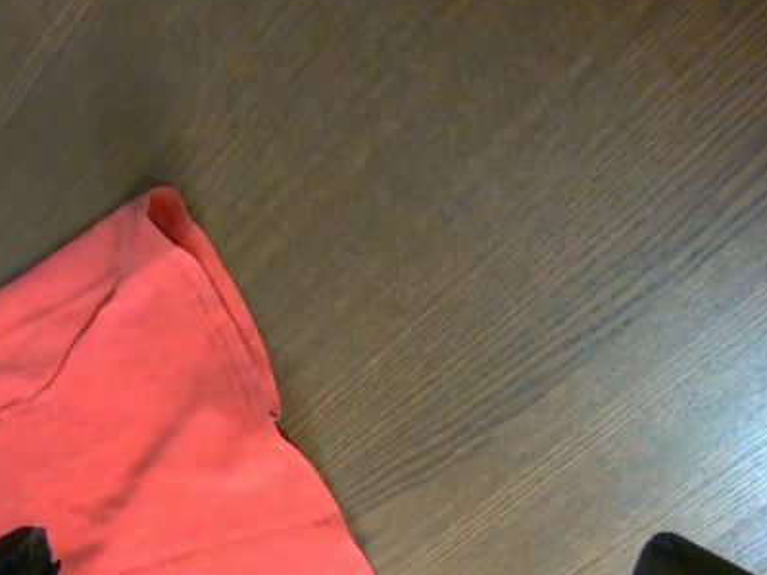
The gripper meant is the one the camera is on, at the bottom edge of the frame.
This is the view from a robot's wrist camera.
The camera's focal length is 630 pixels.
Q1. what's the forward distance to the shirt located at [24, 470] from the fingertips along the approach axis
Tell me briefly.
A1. Something like 8.0 in.

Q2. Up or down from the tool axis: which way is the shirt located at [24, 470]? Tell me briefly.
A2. It's down in the gripper's frame.

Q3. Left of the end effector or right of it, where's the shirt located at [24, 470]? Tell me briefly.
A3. My answer: left.

